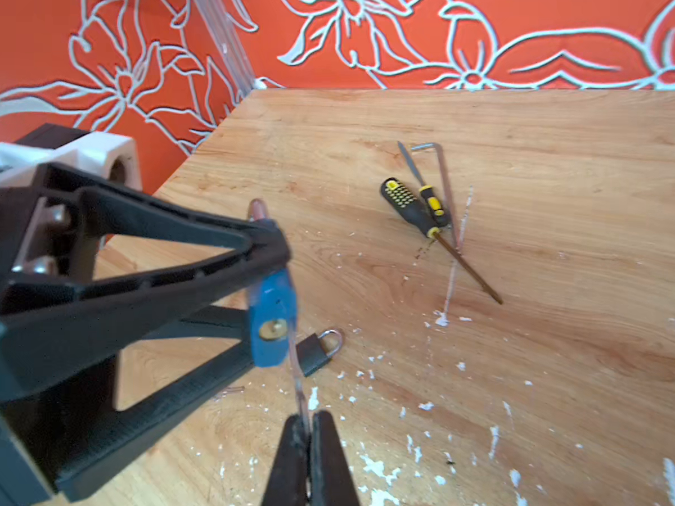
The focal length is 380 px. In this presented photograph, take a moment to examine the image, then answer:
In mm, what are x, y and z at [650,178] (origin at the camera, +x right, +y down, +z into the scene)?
(316, -73, 404)

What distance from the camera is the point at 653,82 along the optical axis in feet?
1.60

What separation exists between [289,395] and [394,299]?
0.14m

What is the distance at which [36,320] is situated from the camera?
2.92 inches

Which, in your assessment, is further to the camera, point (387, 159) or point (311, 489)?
point (387, 159)

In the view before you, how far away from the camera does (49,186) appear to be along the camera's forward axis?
108 mm

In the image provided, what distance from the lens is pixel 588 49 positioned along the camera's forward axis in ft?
1.62

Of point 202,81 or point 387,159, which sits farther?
point 202,81

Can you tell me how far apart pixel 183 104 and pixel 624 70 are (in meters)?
0.73

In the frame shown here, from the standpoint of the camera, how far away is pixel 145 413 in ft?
0.40

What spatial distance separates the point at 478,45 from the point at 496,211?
0.28m

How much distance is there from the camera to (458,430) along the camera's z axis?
32.2 centimetres

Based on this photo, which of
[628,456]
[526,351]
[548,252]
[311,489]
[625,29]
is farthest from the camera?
[625,29]

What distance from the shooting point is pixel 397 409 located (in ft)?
1.12

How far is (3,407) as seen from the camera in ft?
0.27

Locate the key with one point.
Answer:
(295, 375)

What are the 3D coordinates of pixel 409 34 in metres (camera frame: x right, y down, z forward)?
(0.114, -0.332, 0.590)

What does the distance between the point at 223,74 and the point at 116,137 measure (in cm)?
72.5
